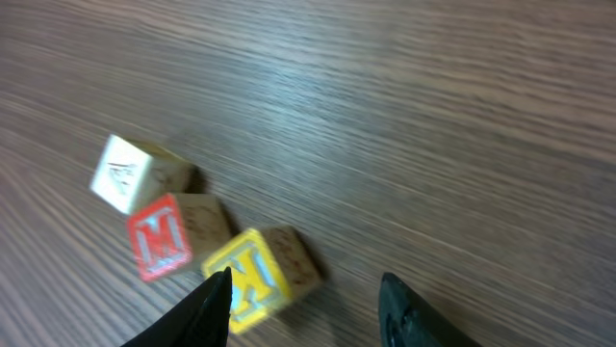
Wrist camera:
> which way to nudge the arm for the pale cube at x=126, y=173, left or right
left
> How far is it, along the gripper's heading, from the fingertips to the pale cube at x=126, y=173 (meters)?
0.06
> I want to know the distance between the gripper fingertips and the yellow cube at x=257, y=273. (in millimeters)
25
